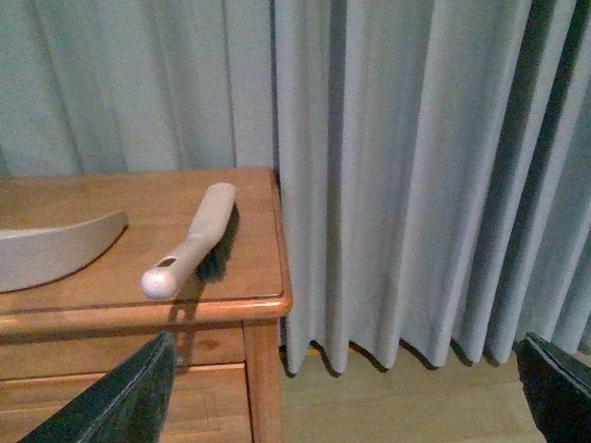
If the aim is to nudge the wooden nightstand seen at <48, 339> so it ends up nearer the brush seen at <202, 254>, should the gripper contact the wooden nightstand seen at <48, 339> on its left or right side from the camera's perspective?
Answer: left
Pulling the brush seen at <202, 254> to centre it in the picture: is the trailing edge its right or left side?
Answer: left
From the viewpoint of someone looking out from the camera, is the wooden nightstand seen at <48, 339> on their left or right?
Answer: left
